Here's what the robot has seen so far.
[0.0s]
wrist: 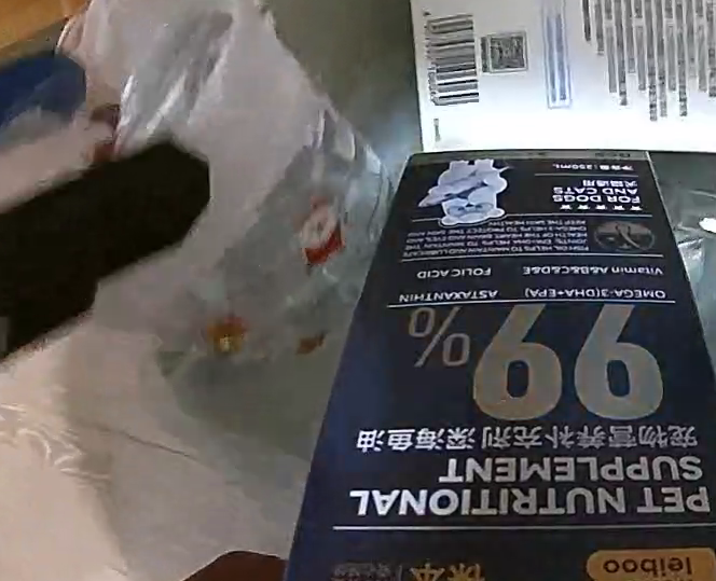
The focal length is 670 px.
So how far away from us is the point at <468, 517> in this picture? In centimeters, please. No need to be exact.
approximately 8cm
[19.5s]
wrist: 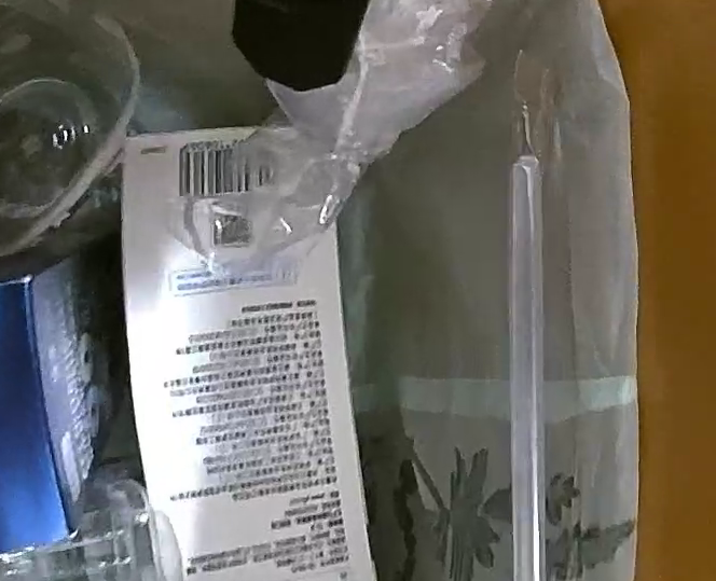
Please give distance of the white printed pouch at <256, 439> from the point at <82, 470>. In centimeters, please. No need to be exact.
approximately 6cm
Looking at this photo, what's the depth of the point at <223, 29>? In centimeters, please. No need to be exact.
approximately 18cm
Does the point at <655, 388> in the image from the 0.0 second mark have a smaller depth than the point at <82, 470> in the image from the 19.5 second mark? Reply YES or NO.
YES
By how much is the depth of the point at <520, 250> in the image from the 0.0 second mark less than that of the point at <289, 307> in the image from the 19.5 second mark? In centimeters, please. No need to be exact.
9cm
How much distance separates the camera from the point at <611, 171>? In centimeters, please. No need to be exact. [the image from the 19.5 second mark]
approximately 14cm
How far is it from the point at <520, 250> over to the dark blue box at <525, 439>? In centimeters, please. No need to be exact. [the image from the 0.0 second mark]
approximately 4cm
